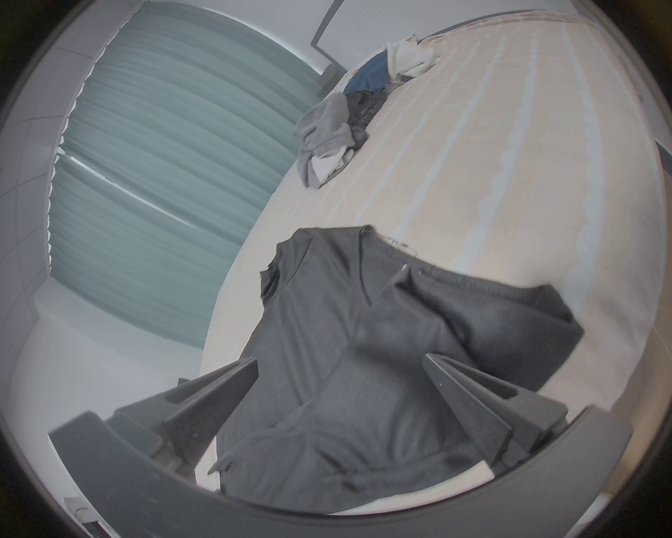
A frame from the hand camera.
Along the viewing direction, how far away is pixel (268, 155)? 132.2 centimeters
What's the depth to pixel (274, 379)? 22.8 centimeters
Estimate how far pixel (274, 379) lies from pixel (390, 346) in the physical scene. 19.2 centimeters
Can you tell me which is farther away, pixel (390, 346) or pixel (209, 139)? pixel (209, 139)
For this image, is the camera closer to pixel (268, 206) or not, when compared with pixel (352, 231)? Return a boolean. false
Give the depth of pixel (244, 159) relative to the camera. 126.4 centimeters
